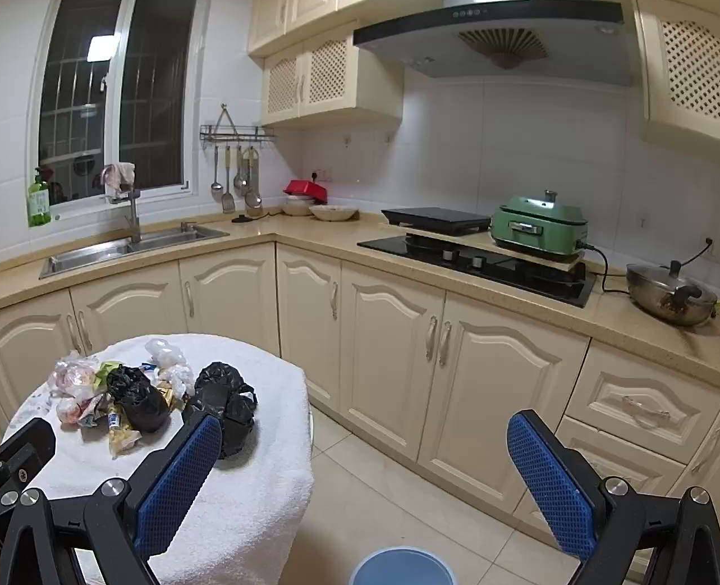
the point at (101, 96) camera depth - 1107 mm
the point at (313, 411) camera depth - 1442 mm
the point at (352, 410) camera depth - 1267 mm
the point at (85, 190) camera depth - 1208 mm
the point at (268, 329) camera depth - 1440 mm
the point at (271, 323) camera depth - 1444 mm
